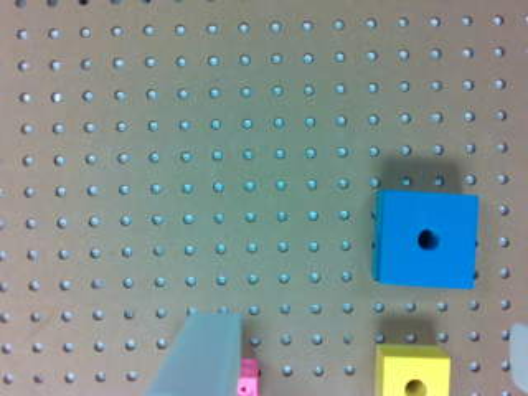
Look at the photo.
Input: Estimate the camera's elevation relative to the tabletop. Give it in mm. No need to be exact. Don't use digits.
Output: Four hundred six millimetres.
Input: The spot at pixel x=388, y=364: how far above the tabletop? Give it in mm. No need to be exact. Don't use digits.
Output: Twenty-three millimetres.
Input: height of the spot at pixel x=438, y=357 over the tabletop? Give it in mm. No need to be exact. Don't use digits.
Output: Twenty-two millimetres.
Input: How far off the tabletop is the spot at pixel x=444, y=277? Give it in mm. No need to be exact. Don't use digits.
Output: Twenty-seven millimetres.
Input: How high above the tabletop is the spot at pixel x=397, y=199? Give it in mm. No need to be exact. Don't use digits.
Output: Twenty-four millimetres.
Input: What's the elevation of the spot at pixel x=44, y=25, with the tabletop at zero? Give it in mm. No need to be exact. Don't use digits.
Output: Zero millimetres.
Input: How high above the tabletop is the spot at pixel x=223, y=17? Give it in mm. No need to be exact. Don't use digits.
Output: Zero millimetres.
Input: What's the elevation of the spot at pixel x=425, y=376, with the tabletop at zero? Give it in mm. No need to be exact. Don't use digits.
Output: Twenty-four millimetres.
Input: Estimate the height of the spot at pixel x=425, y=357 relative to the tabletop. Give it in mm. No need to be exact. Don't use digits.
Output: Twenty-three millimetres.
